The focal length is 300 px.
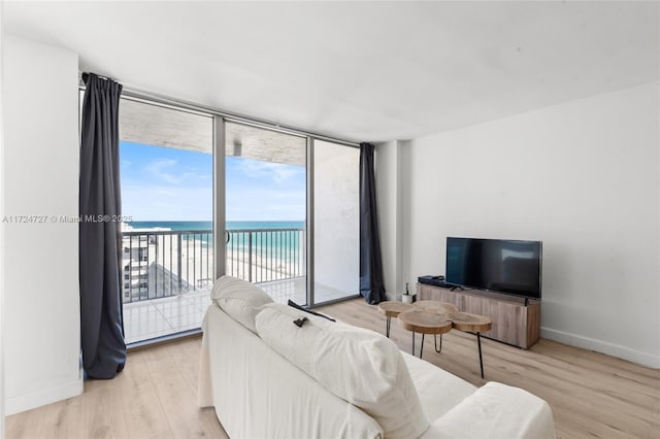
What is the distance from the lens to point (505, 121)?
11.3ft

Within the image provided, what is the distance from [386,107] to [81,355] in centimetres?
344

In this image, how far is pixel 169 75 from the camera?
2.46m

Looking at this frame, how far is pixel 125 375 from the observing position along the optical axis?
2398mm

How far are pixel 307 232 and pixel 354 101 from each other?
175 centimetres

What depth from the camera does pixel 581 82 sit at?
101 inches

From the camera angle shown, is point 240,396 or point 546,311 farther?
point 546,311

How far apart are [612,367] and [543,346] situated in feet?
1.62

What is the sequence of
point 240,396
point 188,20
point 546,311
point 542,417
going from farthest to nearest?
point 546,311
point 188,20
point 240,396
point 542,417

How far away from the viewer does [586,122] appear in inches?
114

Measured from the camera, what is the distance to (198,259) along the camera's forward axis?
15.0 ft

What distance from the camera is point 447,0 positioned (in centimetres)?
164

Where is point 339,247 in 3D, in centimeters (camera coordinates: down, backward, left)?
(46, -491, -16)

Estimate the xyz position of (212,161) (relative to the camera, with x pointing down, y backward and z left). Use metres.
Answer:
(-0.63, -3.27, 1.26)

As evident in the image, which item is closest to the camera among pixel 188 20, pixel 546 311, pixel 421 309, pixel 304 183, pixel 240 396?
pixel 240 396

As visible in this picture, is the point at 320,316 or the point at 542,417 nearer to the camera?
the point at 542,417

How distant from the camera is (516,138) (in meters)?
3.36

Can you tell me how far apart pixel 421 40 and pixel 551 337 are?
10.2 feet

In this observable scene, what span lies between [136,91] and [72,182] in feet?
3.44

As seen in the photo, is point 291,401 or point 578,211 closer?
point 291,401

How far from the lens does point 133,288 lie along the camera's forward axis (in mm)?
4086

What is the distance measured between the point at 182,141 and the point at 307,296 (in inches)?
97.1

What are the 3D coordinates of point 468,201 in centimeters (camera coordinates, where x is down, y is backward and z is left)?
(-23, -380, -173)
